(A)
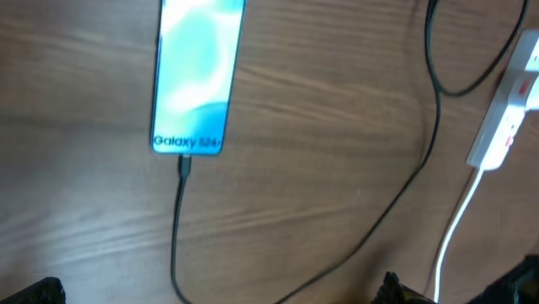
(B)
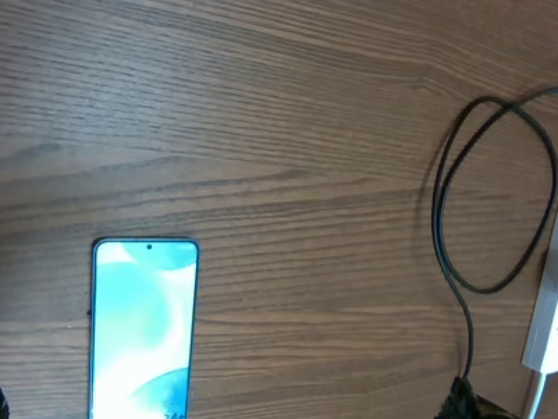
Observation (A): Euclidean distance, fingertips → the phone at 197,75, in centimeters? The gap between the jaw tips and the phone at 197,75 is about 25.2 cm.
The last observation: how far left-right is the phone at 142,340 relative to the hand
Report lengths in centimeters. The off-center distance of the phone at 142,340 from the gripper centerline is 6.4 cm to the left.
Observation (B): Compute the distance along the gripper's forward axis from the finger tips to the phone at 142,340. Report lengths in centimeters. For the fingertips to be even with the phone at 142,340, the arm must advance 19.8 cm.
